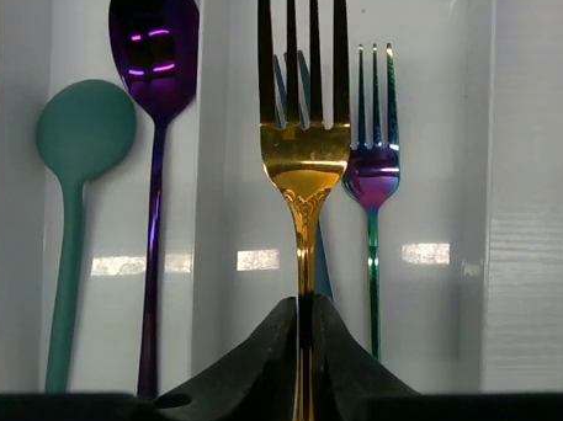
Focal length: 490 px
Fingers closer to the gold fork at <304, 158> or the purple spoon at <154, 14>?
The gold fork
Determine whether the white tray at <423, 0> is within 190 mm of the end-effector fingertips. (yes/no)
Yes
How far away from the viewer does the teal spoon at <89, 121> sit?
199 mm
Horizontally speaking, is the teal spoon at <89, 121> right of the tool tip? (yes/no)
No
